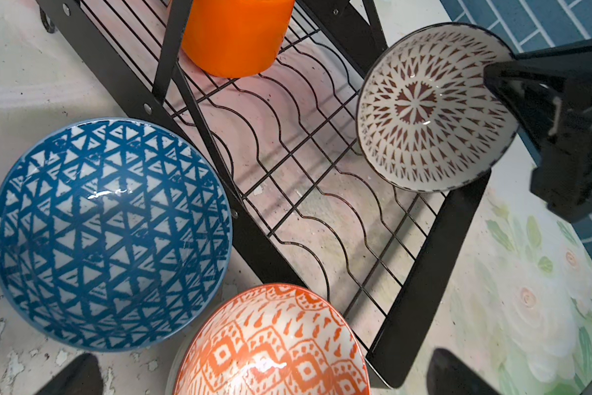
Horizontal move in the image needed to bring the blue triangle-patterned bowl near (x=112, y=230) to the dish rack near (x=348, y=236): right.
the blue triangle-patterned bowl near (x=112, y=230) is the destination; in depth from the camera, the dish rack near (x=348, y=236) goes closer
